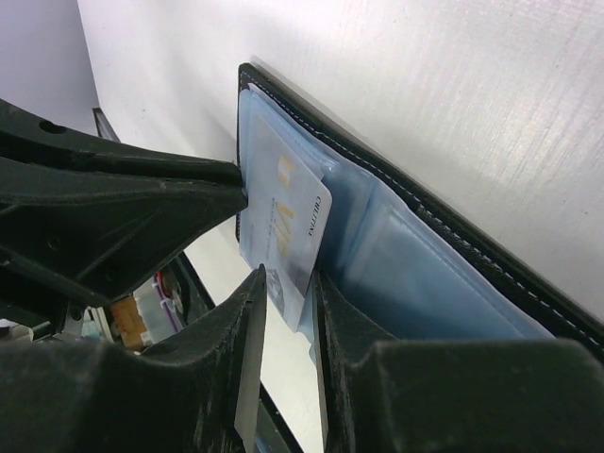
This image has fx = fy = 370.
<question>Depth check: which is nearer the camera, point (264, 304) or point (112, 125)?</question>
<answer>Point (264, 304)</answer>
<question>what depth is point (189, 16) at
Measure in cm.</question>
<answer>19.5 cm</answer>
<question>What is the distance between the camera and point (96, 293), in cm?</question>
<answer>16.3 cm</answer>
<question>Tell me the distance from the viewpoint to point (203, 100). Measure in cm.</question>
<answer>21.2 cm</answer>
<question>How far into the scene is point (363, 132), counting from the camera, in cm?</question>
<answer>11.4 cm</answer>
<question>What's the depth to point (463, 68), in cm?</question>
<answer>8.2 cm</answer>
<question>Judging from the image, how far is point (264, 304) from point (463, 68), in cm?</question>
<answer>9.8 cm</answer>
